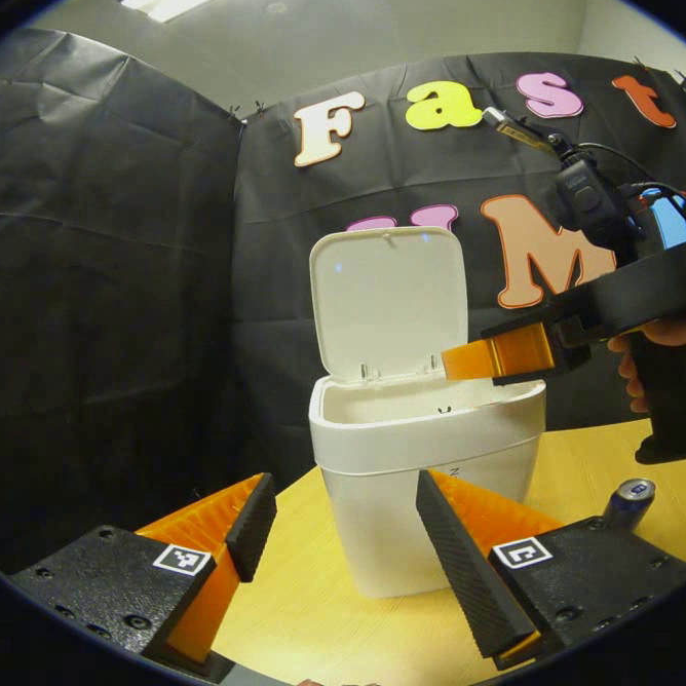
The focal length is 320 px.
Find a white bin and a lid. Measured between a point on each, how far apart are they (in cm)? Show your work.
White bin: pixel (458, 443), depth ≈ 20.1 cm
Lid: pixel (385, 271), depth ≈ 36.0 cm
Gap across the image ≈ 16.3 cm
Depth gap = 36.0 - 20.1 = 15.9 cm
Straight-line distance = √(gap across the image² + depth gap²) = √(16.3² + 15.9²) = 22.8 cm
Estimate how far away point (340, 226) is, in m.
0.83
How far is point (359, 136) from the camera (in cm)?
81.0
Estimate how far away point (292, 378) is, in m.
0.94
